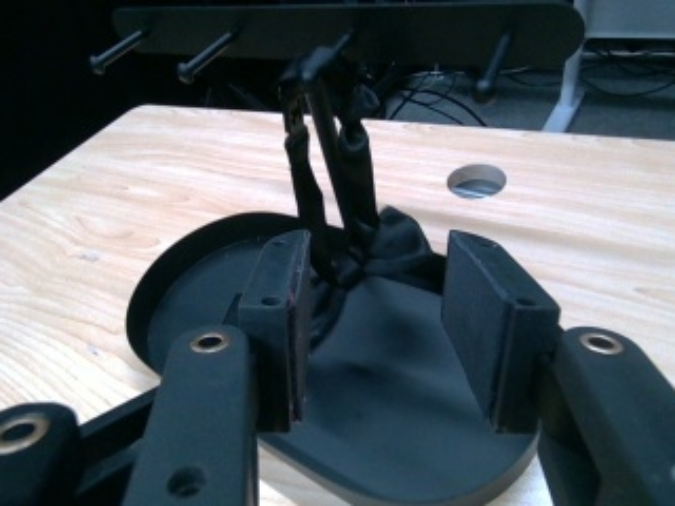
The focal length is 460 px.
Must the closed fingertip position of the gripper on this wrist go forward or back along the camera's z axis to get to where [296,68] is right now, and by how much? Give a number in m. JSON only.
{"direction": "forward", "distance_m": 0.071}

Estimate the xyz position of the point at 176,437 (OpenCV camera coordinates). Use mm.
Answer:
(-18, 21, 52)

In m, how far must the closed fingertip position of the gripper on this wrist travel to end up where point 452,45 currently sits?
0.121

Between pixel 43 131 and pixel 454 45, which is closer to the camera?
pixel 454 45

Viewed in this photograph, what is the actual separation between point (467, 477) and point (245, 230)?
257mm

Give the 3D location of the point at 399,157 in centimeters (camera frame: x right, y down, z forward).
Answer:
(6.1, -9.4, 44.8)

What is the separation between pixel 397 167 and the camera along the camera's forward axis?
0.436m

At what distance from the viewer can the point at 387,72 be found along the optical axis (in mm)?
1777

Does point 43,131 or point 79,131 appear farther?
point 79,131

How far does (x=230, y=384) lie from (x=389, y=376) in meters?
0.230

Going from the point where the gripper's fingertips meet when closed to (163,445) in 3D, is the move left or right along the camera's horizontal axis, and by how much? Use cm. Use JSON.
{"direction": "left", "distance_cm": 2.9}

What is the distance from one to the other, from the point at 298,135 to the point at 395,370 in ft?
0.509

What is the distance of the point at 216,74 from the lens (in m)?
1.573

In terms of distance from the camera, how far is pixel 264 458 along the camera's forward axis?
0.263 meters

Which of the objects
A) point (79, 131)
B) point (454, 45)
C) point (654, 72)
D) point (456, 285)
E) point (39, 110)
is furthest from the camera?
point (654, 72)

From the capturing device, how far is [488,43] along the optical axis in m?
0.176

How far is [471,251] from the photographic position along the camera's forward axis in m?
0.092

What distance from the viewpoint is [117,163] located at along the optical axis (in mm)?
578

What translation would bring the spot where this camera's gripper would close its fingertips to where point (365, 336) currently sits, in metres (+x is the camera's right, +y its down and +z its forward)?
(0.009, 0.049, 0.191)

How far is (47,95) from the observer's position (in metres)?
1.112

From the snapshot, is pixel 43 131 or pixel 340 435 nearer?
pixel 340 435

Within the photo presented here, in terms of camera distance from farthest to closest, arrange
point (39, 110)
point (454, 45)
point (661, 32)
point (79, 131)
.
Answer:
1. point (661, 32)
2. point (79, 131)
3. point (39, 110)
4. point (454, 45)

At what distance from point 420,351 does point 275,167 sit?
277mm

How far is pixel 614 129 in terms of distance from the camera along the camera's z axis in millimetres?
1413

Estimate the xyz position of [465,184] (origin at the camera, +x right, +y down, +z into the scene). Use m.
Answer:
(0.112, -0.060, 0.401)

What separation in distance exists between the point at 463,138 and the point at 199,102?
1.342 meters

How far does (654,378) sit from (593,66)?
201.8cm
